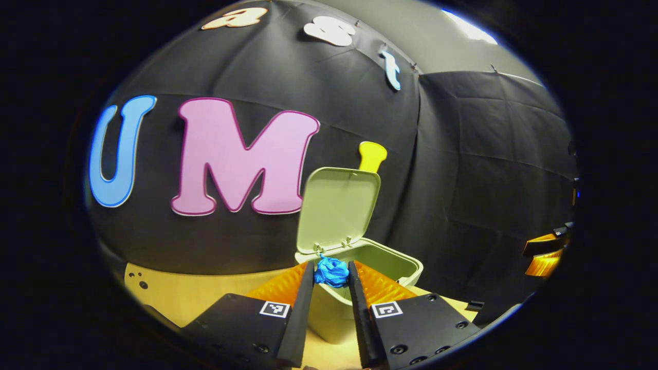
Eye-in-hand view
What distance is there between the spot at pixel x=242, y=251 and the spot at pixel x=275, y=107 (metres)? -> 0.460 m.
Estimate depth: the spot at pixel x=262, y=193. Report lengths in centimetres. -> 39.0 cm.
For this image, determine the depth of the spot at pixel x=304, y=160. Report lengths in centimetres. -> 44.2 cm.
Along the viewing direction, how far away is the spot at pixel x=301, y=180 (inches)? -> 17.8 in.
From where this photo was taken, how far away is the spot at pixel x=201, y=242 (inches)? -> 12.6 in.
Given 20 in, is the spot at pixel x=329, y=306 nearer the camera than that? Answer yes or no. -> Yes.
